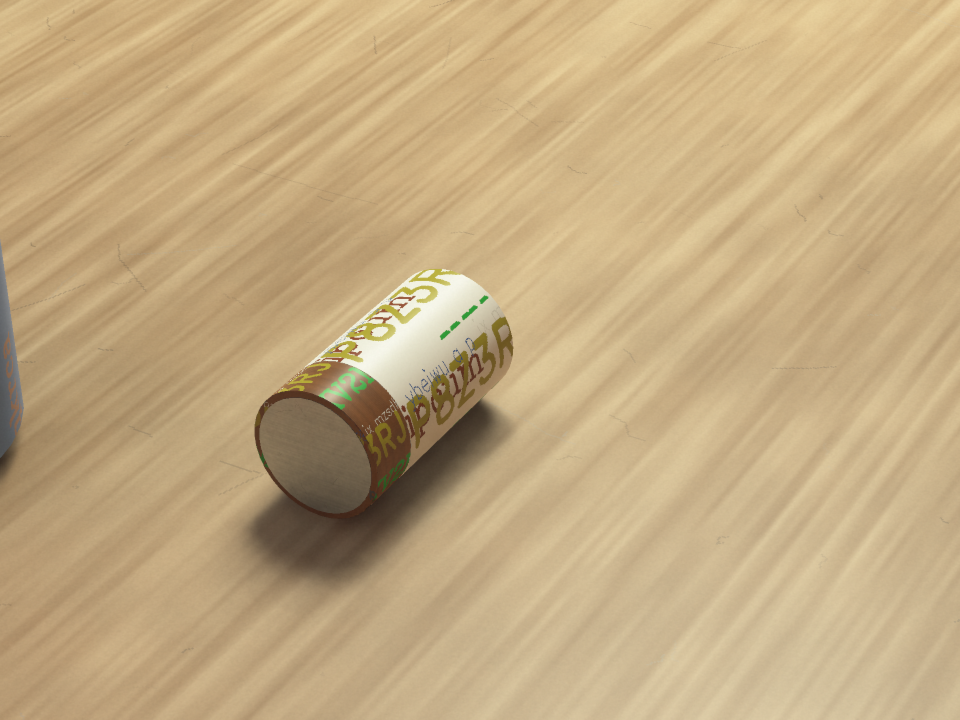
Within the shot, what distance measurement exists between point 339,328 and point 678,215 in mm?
106

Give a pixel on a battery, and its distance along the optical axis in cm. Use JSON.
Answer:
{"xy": [383, 393], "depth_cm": 54.7}

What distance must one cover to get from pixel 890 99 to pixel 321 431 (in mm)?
260

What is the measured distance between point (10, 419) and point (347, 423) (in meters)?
0.086

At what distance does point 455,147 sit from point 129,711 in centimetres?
25.4

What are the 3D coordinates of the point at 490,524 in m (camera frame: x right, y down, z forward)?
(0.002, 0.037, 0.555)

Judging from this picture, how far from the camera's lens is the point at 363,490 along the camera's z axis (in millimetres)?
547

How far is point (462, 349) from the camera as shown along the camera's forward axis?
0.569 metres

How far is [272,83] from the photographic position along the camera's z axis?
747mm

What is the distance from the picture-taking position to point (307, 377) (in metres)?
0.548

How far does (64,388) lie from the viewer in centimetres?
60.5

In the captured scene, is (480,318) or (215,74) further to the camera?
(215,74)

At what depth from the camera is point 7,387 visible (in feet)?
1.867

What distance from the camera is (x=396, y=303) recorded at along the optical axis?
57.4 centimetres

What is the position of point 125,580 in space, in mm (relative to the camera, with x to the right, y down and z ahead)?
(-77, 48, 540)

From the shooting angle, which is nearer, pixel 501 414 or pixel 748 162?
pixel 501 414

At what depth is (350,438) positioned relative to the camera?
0.541 metres

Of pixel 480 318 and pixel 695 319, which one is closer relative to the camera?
pixel 480 318
